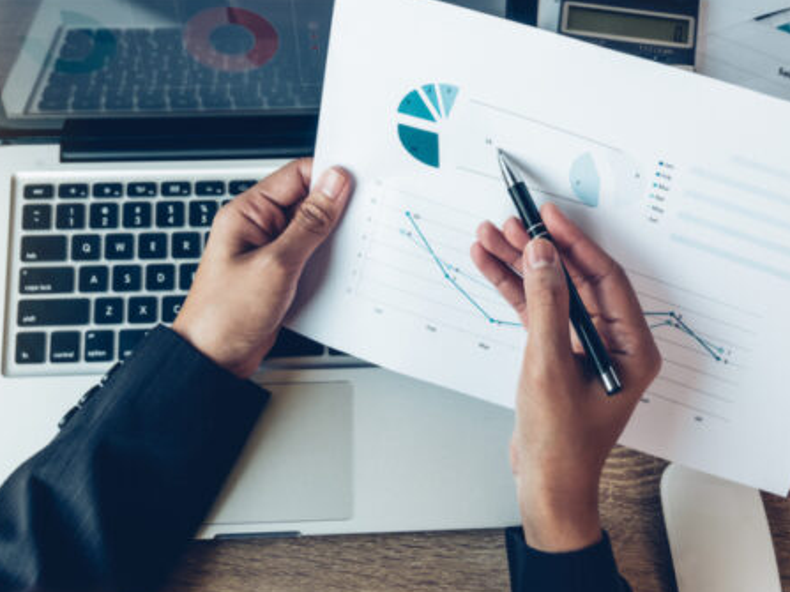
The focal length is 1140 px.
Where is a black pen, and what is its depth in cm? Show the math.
Position in the image: (575, 301)
Edges: (499, 151), (615, 393)
Size in the image = √((615 - 499)² + (393 - 151)²) = 268 px
Real size ≈ 13.7 cm
Depth = focal length · real size / size in the image = 1140 · 13.7 / 268 = 58.3 cm
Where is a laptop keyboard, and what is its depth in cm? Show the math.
Position in the image: (108, 265)
Edges: (9, 304), (253, 184)
Size in the image = √((253 - 9)² + (304 - 184)²) = 272 px
Real size ≈ 15.1 cm
Depth = focal length · real size / size in the image = 1140 · 15.1 / 272 = 63.3 cm
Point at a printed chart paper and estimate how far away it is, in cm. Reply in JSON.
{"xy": [633, 181], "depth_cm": 59.4}
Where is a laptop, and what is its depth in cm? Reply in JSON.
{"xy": [181, 121], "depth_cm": 63.2}
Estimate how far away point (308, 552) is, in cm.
64.3
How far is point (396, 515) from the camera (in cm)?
62.9
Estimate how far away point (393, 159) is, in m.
0.60
